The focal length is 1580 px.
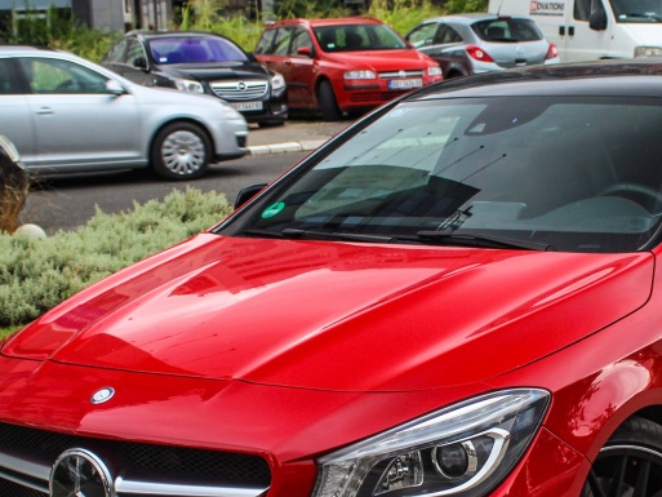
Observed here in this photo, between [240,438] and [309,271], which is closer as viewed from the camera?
[240,438]

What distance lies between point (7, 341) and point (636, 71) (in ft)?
7.50

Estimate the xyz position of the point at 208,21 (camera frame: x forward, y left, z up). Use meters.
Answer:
(46.15, 3.46, 6.46)

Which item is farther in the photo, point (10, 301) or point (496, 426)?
point (10, 301)

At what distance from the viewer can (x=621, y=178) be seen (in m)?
4.74

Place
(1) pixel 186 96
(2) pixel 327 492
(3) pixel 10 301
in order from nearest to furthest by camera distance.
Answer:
(2) pixel 327 492 < (3) pixel 10 301 < (1) pixel 186 96

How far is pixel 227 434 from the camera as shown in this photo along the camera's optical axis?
11.8ft

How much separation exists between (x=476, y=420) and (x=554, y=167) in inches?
57.9

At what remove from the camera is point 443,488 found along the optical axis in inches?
140

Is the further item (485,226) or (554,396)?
(485,226)

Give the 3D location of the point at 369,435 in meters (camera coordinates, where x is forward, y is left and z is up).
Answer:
(3.56, -0.09, -0.42)

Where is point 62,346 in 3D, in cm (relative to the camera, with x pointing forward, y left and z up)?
(431, 72, -27)

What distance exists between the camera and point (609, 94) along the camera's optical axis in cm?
516

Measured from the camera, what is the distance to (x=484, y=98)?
5.42 m

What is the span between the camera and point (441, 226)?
4.80 metres

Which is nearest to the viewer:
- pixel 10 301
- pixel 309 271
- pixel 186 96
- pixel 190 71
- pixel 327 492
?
pixel 327 492

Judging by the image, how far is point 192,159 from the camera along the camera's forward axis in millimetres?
18426

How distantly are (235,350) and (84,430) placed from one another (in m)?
0.43

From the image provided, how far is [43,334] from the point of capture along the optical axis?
4.49m

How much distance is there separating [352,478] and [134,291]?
142cm

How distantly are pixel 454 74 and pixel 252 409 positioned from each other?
24.2 metres

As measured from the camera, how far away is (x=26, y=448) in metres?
4.02

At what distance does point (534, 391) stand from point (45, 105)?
1445 cm
